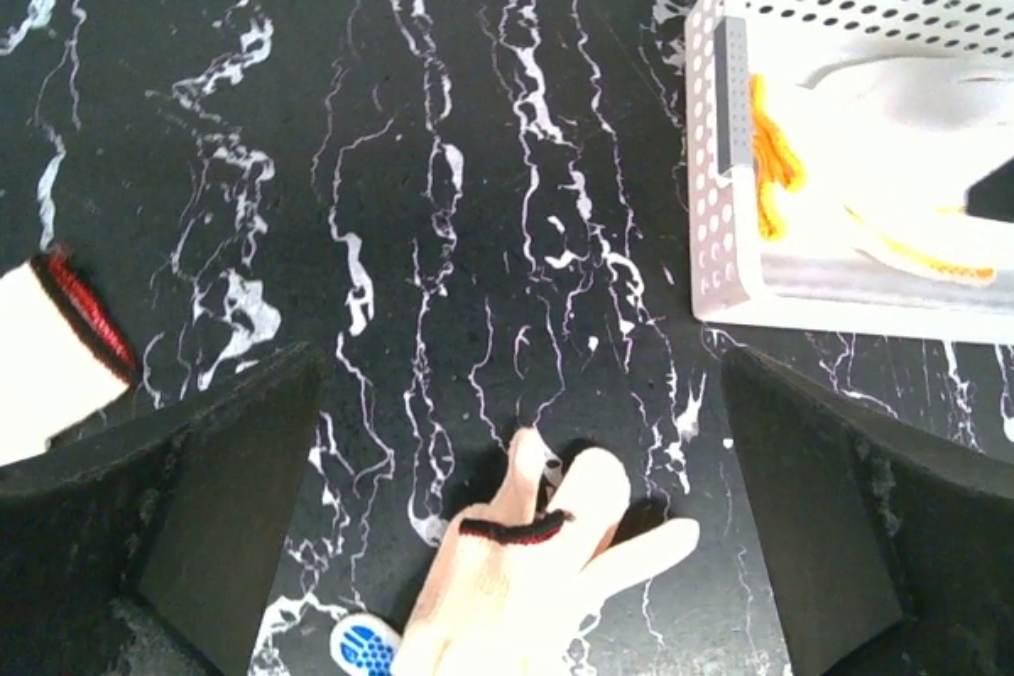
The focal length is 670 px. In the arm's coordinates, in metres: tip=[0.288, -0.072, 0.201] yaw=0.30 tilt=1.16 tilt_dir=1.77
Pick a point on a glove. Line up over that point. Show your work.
Glove: pixel (516, 575)
Where the gripper would land: (437, 417)
Offset right in the image ≈ 0.029 m
Offset up in the image ≈ -0.065 m
Image right, in the arm's axes = (cos(yaw), sin(yaw)) = (cos(0.30), sin(0.30)) = (0.955, 0.296)
Image up, in the arm's axes = (-sin(yaw), cos(yaw)) = (-0.296, 0.955)
Move = offset right × image right + offset up × image up = 0.029 × (0.955, 0.296) + (-0.065) × (-0.296, 0.955) = (0.047, -0.053) m
New position = tip + move = (0.288, -0.072) + (0.047, -0.053) = (0.335, -0.125) m
Distance to move = √(0.047² + (-0.053)²) = 0.071 m
Lined up already (within 0.02 m)? 0.071 ≥ 0.02, so no
